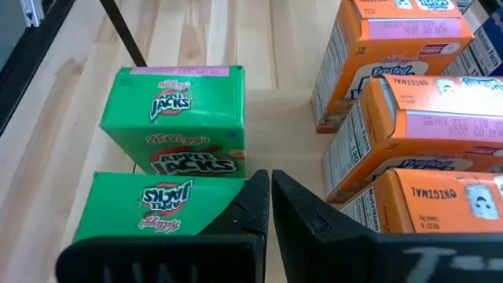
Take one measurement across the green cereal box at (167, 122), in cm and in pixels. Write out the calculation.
True span ≈ 7.2 cm
Edge pixels: (100, 123), (243, 121)
Apparent span = √((243 − 100)² + (123 − 121)²) = 143 px
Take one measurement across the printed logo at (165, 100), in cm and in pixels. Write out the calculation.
True span ≈ 1.9 cm
Edge pixels: (152, 100), (190, 100)
Apparent span = 190 − 152 = 38 px
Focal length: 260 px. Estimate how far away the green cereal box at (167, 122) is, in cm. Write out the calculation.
Distance = focal length × true span ÷ apparent span = 260 × 7.2 ÷ 143 = 13.1 cm
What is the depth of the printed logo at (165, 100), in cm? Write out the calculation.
Distance = focal length × true span ÷ apparent span = 260 × 1.9 ÷ 38 = 13.0 cm
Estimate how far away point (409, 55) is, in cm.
16.6
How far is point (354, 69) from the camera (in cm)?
17.7
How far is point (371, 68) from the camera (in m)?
0.176
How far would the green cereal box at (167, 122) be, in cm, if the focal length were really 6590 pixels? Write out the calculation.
Distance = focal length × true span ÷ apparent span = 6590 × 7.2 ÷ 143 = 331.8 cm
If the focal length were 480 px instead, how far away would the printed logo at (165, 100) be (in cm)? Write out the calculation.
Distance = focal length × true span ÷ apparent span = 480 × 1.9 ÷ 38 = 24.0 cm
